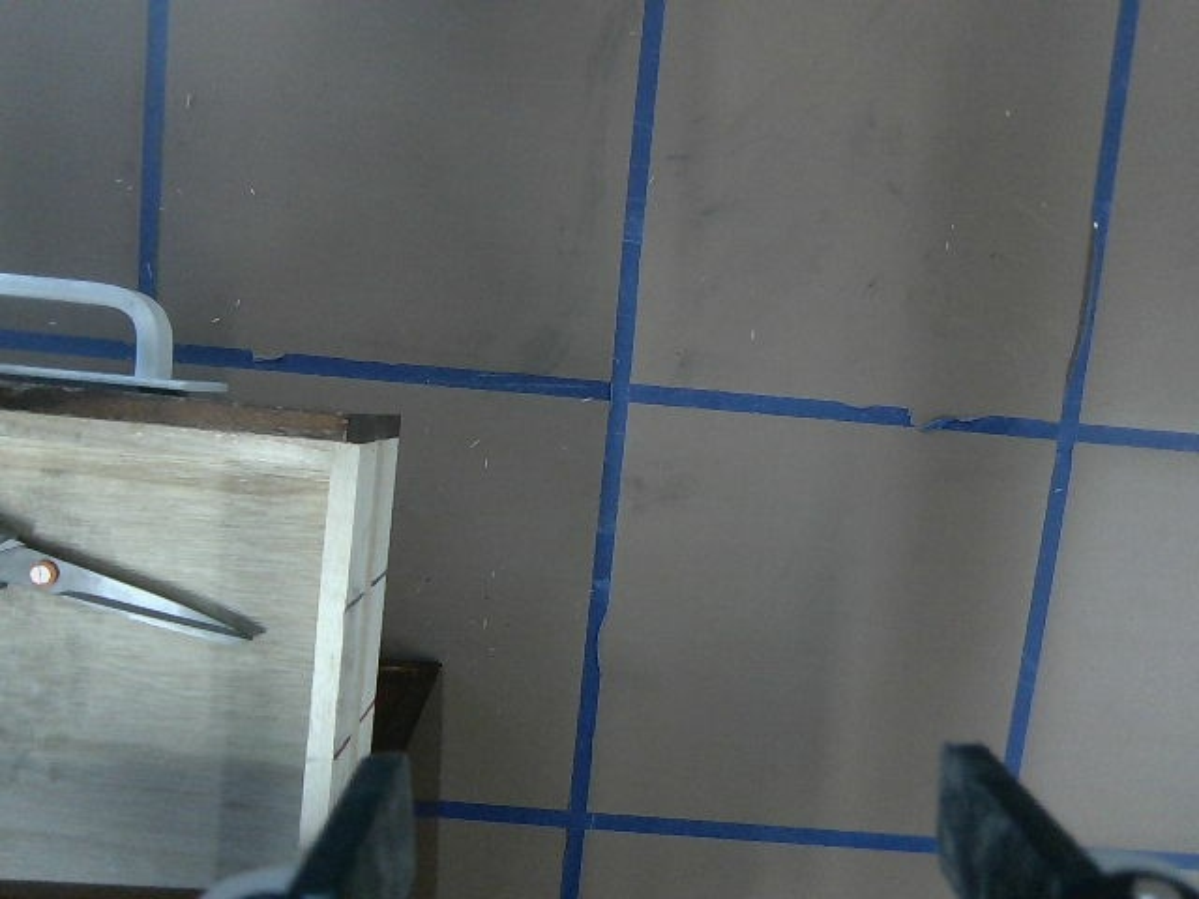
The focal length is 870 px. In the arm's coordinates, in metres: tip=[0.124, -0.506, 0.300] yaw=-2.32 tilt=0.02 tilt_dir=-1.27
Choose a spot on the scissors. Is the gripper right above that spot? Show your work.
Scissors: at (27, 566)
Where the gripper would land: (622, 516)
Gap right in the picture: about -0.235 m
Gap up in the picture: about 0.003 m
Picture right, in the arm's axes = (cos(yaw), sin(yaw)) = (cos(-2.32), sin(-2.32)) = (-0.681, -0.732)
Picture up, in the arm's axes = (-sin(yaw), cos(yaw)) = (0.732, -0.681)
Move = gap right * picture right + gap up * picture up = -0.235 * (-0.681, -0.732) + 0.003 * (0.732, -0.681) = (0.162, 0.170) m
Goal = tip + move = (0.124, -0.506) + (0.162, 0.170) = (0.286, -0.336) m
Distance to move = sqrt(0.162^2 + 0.170^2) = 0.235 m
Lined up (within 0.02 m)? 0.235 >= 0.02, so no
